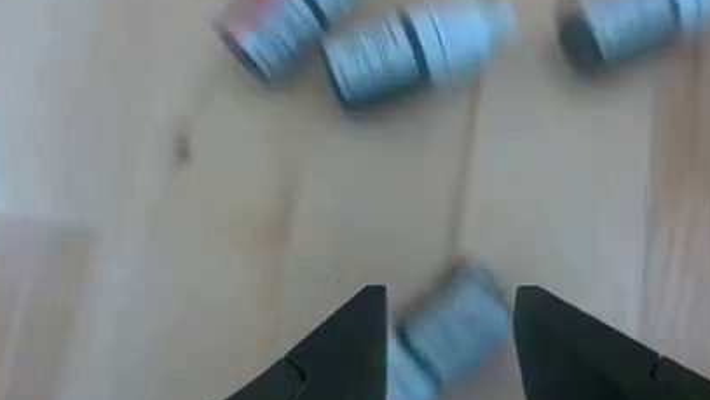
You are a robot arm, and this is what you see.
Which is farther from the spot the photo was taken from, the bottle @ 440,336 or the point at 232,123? The point at 232,123.
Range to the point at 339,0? 14.8cm.
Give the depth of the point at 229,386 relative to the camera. 14.0cm.
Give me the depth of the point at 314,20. 14.6cm.
